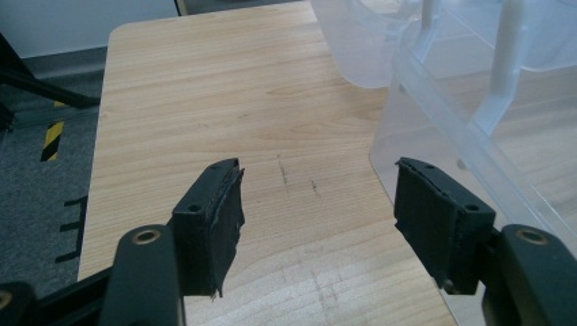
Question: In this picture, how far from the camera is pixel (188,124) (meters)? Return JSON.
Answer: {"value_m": 0.274}

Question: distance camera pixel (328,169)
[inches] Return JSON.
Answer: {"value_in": 9.6}

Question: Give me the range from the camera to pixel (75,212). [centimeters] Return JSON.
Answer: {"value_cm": 88.0}

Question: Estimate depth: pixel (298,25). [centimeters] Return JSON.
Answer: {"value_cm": 38.0}

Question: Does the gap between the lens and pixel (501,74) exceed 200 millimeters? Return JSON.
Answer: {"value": false}

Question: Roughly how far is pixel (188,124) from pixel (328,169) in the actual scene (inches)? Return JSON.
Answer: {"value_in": 5.3}

